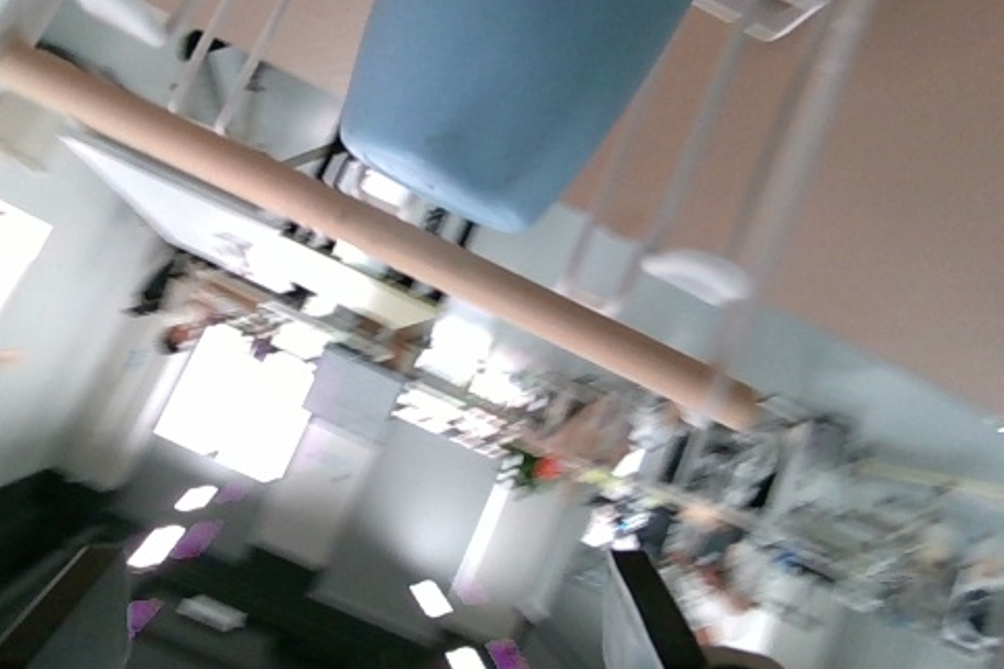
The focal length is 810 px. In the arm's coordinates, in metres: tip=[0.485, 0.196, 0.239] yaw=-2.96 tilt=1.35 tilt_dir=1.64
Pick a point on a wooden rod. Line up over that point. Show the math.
Wooden rod: pixel (30, 71)
Where the gripper would land: (564, 122)
Gap right in the picture: about -0.133 m
Gap up in the picture: about -0.027 m, ignoring height (the point only appears above the landing spot because of the viewpoint)
Picture right, in the arm's axes = (cos(yaw), sin(yaw)) = (cos(-2.96), sin(-2.96)) = (-0.984, -0.181)
Picture up, in the arm's axes = (-sin(yaw), cos(yaw)) = (0.181, -0.984)
Move = gap right * picture right + gap up * picture up = -0.133 * (-0.984, -0.181) + (-0.027) * (0.181, -0.984) = (0.126, 0.051) m
New position = tip + move = (0.485, 0.196) + (0.126, 0.051) = (0.611, 0.247) m
Distance to move = sqrt(0.126^2 + 0.051^2) = 0.136 m
Lined up before moving (within 0.02 m)? 0.136 >= 0.02, so no
